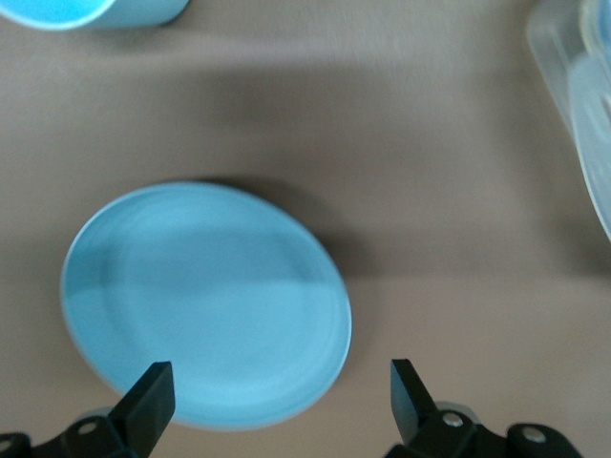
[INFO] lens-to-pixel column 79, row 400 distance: 336 millimeters
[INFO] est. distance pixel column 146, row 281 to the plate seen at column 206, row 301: 47 millimeters
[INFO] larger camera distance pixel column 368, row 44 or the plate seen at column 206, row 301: The plate seen at column 206, row 301
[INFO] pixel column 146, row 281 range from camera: 278 millimeters
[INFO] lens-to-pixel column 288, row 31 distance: 205 millimeters
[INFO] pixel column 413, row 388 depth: 122 millimeters
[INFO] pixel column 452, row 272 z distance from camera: 255 millimeters
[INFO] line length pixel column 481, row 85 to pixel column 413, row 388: 172 millimeters
